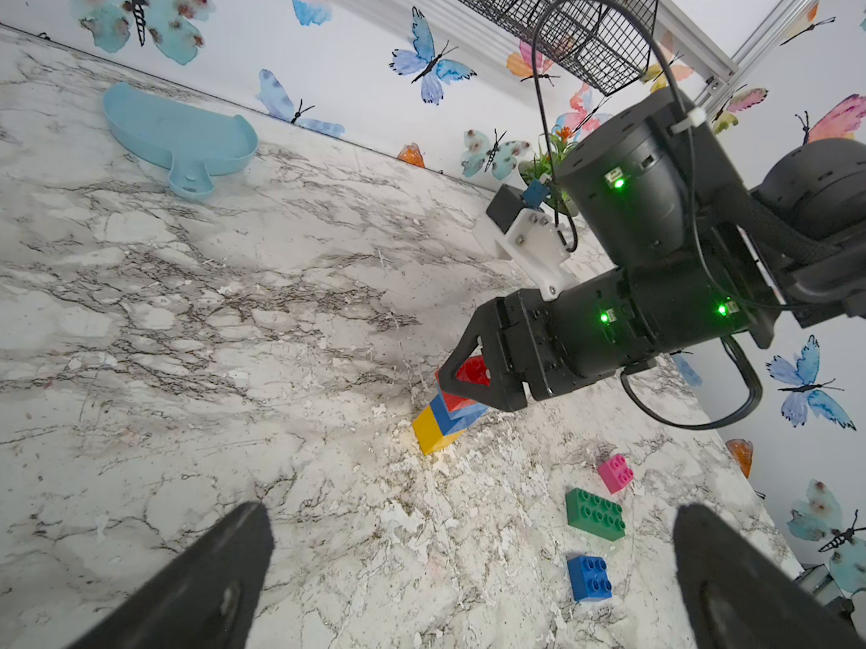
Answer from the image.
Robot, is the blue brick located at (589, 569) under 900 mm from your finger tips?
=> yes
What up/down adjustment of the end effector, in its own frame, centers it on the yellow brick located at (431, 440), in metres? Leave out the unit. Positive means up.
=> -0.204
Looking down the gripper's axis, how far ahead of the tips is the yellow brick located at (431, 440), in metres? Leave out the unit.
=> 0.218
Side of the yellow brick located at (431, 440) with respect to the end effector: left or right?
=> left
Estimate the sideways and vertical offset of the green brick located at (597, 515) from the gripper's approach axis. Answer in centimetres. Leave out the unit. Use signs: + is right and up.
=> 13.6, -31.4
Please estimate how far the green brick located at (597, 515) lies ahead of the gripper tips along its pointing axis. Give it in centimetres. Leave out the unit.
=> 22.7
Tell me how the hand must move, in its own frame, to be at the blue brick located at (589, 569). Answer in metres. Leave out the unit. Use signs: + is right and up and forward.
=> 0.115, -0.315, 0.176
